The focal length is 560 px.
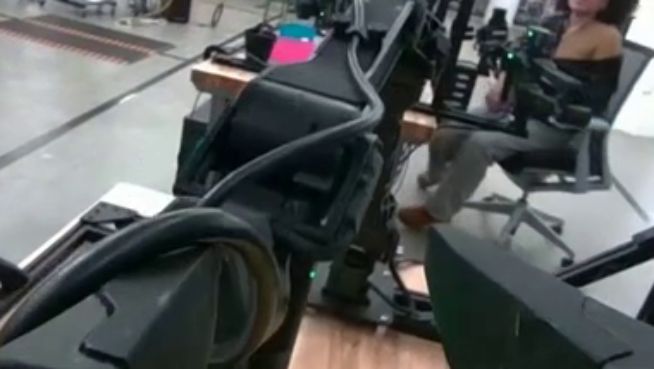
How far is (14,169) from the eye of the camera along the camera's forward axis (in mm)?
2560

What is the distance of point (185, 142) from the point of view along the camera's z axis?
2335 mm

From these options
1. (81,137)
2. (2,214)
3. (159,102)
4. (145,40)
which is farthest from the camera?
(145,40)

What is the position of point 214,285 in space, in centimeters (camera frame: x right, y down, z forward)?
(-2.0, 1.7, 9.6)

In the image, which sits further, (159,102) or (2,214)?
(159,102)

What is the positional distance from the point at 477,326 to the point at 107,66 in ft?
15.31

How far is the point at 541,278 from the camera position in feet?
0.28

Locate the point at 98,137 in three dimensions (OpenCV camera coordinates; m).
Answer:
(-1.305, -0.270, 3.078)

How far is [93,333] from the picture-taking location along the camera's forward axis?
63 mm

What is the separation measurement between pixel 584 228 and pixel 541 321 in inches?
135.73

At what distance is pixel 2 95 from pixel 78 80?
629 millimetres

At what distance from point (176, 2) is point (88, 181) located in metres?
3.11

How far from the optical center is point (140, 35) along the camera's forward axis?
5.09m

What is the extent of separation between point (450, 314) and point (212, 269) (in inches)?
1.62

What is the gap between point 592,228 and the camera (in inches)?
127.78

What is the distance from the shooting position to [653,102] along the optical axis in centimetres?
494.0

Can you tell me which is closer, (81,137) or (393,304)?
(393,304)

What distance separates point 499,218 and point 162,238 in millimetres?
2970

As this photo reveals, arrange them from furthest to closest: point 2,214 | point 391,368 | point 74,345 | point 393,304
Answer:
point 2,214
point 393,304
point 391,368
point 74,345

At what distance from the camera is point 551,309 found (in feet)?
0.24

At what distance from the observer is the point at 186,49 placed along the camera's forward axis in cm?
498.9

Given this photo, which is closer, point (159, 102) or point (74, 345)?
point (74, 345)

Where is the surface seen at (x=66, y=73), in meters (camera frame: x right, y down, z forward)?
(-1.923, -0.816, 3.920)
